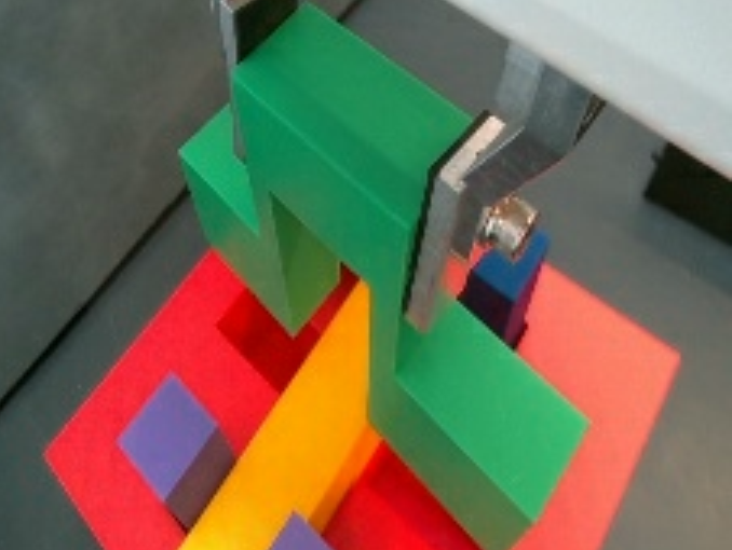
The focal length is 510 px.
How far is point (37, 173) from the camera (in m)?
0.345
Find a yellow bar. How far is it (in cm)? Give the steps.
Position in the image: (315, 441)
Edge pixels: (247, 448), (338, 504)
Apparent size = √((338 - 247)² + (504 - 448)²) = 107 px
Physical size ≈ 4.4 cm
Distance = focal length · physical size / apparent size = 510 · 4.4 / 107 = 21.0 cm
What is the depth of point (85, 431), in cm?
26.7
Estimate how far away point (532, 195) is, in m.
0.356
